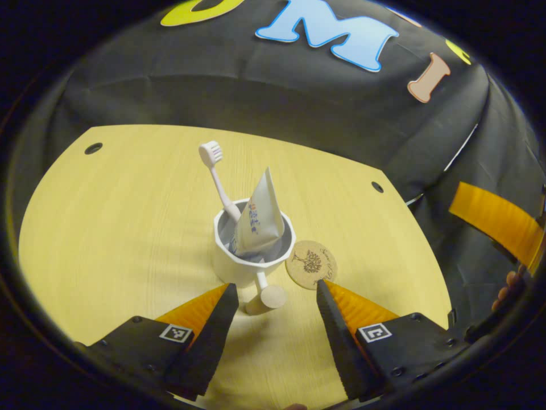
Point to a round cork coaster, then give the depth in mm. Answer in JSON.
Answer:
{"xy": [312, 264], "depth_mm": 300}

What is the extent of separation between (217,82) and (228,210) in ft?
1.48

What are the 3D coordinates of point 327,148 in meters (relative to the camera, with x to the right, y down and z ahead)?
(0.194, -0.228, 0.602)

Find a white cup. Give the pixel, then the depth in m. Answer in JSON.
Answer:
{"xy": [239, 263], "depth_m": 0.156}

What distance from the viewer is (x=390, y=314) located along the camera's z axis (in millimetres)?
74

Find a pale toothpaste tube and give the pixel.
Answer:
(259, 219)

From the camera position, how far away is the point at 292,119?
1.645 feet

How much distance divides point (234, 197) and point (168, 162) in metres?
0.19

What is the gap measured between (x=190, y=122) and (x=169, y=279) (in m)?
0.50

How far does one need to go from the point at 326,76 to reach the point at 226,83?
0.28 meters

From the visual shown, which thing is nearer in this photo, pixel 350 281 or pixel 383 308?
pixel 383 308

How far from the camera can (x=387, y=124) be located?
506 millimetres

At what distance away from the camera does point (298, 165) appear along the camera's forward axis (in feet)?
1.65

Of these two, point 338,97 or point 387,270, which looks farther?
point 338,97

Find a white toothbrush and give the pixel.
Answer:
[215,176]

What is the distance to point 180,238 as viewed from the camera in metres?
0.25

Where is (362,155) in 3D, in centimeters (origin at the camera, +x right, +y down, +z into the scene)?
(34.4, -22.3, 62.5)

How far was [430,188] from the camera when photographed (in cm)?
58.9

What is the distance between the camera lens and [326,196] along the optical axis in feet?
1.47

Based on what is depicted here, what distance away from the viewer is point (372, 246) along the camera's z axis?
378 millimetres

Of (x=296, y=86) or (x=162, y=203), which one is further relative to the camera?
(x=296, y=86)

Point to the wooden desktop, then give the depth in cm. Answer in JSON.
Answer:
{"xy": [131, 228], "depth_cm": 23.2}
